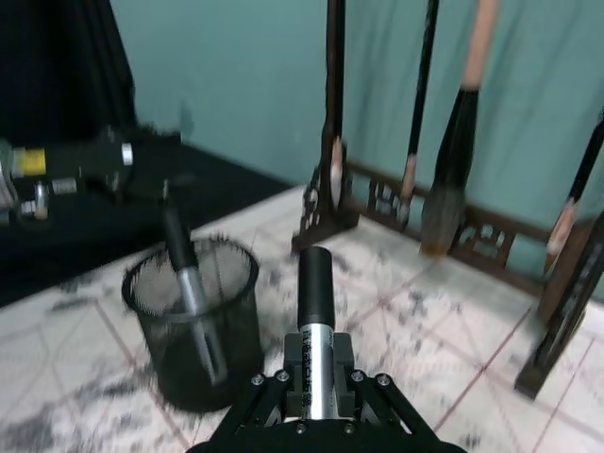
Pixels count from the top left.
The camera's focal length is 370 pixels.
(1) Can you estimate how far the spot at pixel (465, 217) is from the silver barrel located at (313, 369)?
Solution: 212 millimeters
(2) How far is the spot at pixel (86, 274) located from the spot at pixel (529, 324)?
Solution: 452 millimeters
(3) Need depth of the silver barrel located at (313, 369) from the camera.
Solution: 153 millimeters
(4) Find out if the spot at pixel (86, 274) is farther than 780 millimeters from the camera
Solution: no
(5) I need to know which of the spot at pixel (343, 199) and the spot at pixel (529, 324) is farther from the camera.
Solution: the spot at pixel (343, 199)
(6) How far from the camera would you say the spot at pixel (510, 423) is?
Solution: 251 millimeters
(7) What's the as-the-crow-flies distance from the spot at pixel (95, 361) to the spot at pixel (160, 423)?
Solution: 90 millimeters
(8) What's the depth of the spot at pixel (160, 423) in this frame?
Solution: 258 millimeters
